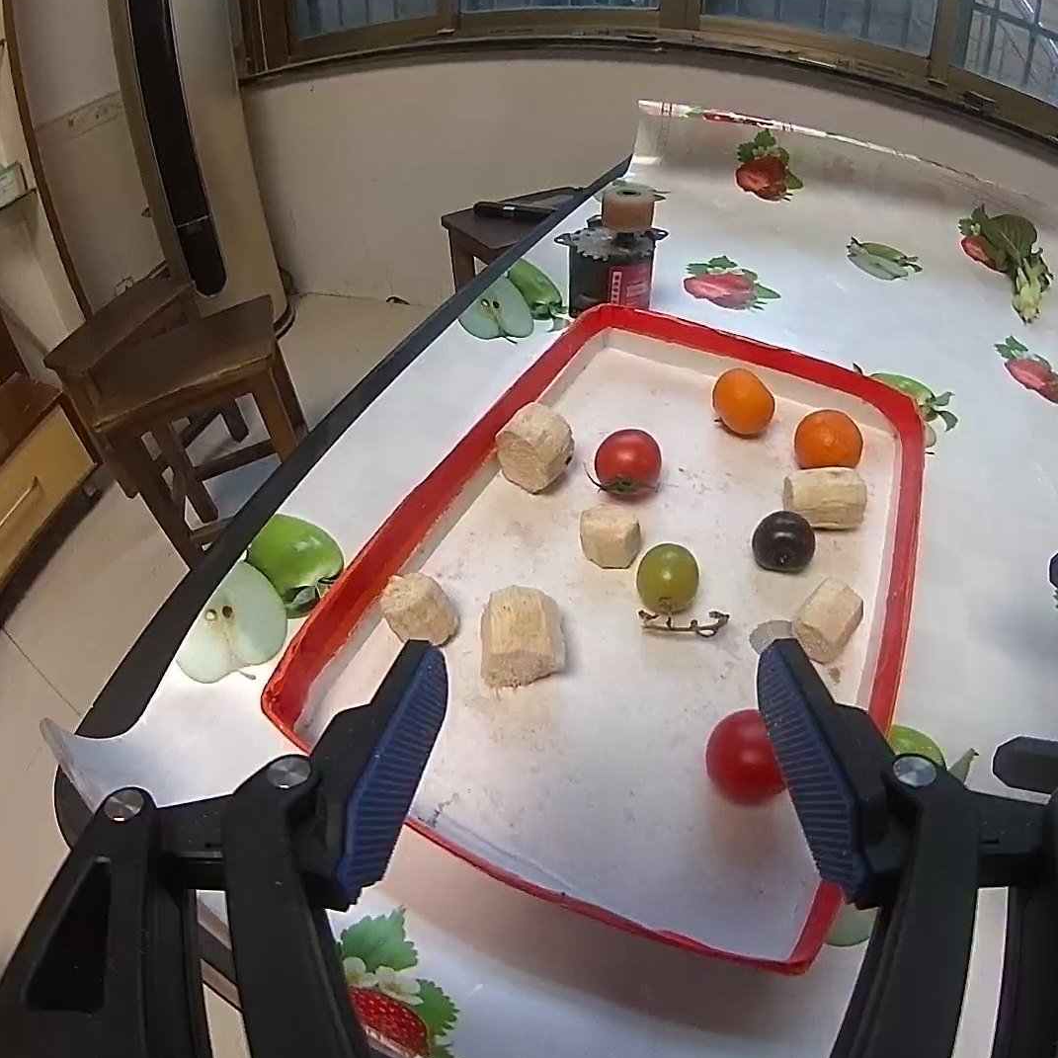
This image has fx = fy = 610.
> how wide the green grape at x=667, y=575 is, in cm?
The green grape at x=667, y=575: about 2.5 cm.
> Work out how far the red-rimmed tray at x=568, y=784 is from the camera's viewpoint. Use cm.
19.6 cm from the camera.
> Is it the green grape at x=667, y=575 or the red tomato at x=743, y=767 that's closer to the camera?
The red tomato is nearer.
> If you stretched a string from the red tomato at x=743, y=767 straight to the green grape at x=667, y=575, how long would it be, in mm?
Estimated: 83 mm.
